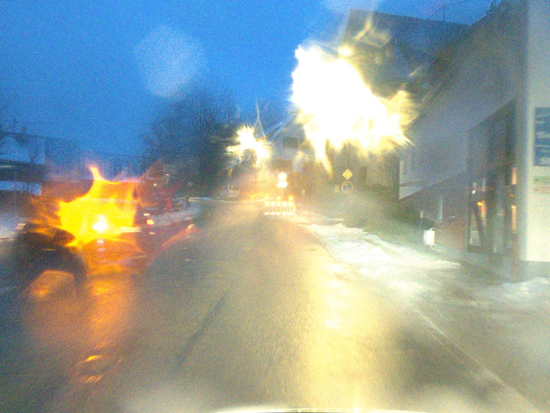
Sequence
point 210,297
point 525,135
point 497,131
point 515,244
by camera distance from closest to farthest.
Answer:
point 210,297 < point 525,135 < point 515,244 < point 497,131

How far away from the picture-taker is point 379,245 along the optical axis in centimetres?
1776

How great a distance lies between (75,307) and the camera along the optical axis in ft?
26.4

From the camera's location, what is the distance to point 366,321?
23.6ft

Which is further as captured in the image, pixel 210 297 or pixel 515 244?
pixel 515 244

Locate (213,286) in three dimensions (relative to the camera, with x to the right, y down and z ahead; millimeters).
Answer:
(-1098, 1366, 10081)

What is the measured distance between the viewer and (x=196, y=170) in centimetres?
3904

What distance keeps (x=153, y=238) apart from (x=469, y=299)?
685 centimetres

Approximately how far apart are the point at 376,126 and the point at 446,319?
89.3 ft

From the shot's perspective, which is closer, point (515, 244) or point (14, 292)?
point (14, 292)

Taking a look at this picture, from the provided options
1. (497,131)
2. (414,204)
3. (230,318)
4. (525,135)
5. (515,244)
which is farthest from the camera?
(414,204)

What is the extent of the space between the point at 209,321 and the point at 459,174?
10.3 m

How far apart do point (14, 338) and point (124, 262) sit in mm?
5721

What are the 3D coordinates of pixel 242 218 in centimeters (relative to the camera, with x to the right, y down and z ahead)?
(-222, 75, 3820)

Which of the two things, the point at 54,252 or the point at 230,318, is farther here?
the point at 54,252

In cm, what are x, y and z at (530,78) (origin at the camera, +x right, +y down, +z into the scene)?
(476, -227, 1011)

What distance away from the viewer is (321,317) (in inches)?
297

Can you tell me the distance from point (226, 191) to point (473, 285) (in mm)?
65044

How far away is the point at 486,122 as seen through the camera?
512 inches

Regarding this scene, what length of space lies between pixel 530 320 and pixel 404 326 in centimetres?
185

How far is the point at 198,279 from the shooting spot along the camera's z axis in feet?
35.7

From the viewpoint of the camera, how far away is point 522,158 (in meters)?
10.2

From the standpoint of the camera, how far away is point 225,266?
1314 cm
